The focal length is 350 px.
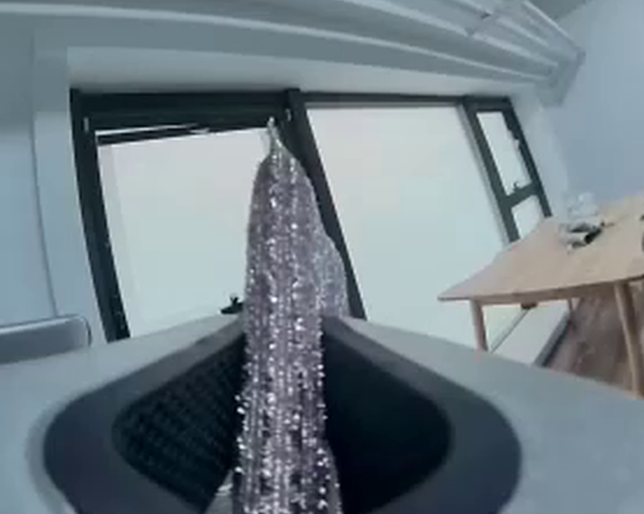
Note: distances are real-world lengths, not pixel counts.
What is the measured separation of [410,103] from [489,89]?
1.027 m

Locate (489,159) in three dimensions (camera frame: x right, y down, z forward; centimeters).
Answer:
(133.8, -70.4, 257.3)

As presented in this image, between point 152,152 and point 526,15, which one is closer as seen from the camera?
point 152,152

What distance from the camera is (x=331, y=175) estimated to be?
1649mm

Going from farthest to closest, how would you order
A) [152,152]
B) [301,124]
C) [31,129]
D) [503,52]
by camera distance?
[503,52]
[301,124]
[152,152]
[31,129]

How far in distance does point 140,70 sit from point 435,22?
61.46 inches

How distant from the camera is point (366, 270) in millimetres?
1718

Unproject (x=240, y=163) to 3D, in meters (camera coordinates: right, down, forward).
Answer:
(-0.336, -0.372, 1.376)

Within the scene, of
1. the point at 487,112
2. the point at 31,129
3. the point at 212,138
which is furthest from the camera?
the point at 487,112

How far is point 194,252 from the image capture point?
4.079 ft

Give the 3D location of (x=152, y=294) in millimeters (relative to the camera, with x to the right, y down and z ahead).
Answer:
(-569, 149, 1148)

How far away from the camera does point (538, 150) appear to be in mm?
3065

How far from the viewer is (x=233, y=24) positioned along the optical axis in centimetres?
99.7

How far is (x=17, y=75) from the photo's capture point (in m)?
0.604

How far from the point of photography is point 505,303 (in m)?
1.298

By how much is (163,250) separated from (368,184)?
1.072 meters

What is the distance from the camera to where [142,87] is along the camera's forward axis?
102.1 centimetres

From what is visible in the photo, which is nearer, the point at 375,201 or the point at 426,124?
the point at 375,201

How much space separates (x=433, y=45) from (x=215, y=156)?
4.865 feet

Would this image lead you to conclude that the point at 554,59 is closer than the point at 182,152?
No

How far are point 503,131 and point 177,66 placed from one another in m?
2.989

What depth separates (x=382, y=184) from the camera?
1.864m

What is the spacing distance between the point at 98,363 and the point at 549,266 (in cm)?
159.1
